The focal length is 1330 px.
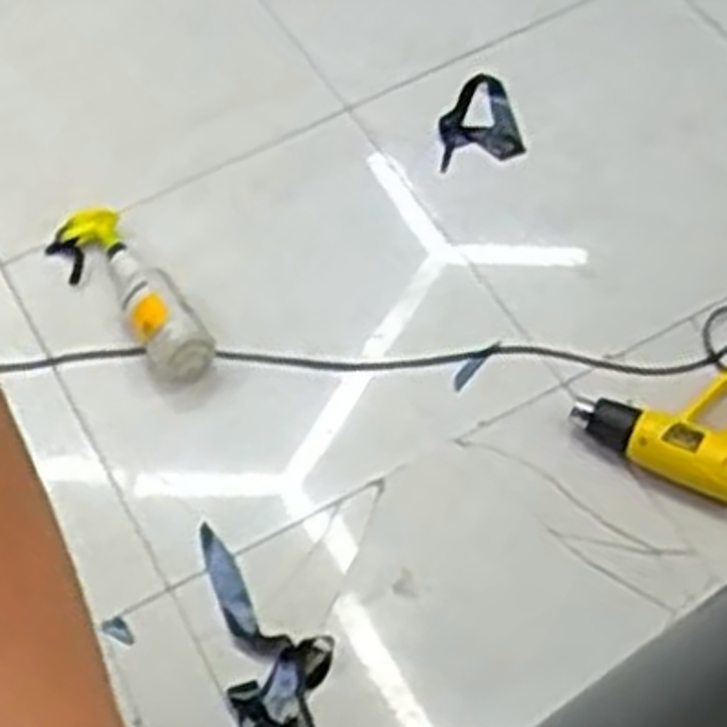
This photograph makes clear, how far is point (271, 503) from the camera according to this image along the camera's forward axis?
1.739 meters

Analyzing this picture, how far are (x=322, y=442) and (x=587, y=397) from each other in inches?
14.76

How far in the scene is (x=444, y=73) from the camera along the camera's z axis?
2.212 meters

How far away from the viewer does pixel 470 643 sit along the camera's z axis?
1687mm

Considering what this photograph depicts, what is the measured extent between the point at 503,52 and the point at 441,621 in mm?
1043

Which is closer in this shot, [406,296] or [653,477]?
[653,477]

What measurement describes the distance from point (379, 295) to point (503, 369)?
0.829ft

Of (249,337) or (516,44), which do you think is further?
(516,44)

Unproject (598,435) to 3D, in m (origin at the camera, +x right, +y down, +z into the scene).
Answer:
(0.316, 0.097, 1.807)

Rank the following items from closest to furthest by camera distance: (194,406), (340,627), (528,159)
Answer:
(340,627), (194,406), (528,159)

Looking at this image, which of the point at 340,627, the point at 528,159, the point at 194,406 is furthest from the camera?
the point at 528,159

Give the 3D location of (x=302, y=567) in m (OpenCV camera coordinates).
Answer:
(-0.082, 0.271, 1.771)

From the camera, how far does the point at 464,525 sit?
177.2cm

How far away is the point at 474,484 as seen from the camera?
1.797 meters

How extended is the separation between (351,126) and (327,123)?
42 millimetres

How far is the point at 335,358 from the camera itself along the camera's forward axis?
191.5 cm

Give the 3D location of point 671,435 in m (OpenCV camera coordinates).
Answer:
(0.403, 0.094, 1.762)

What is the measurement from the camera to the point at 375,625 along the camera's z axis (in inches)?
66.95

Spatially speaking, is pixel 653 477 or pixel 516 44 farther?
pixel 516 44

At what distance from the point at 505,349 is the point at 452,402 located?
4.46 inches

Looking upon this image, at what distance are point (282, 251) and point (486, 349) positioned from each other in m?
0.379

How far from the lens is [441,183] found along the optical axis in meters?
2.237

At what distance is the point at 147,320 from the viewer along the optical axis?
192.0cm
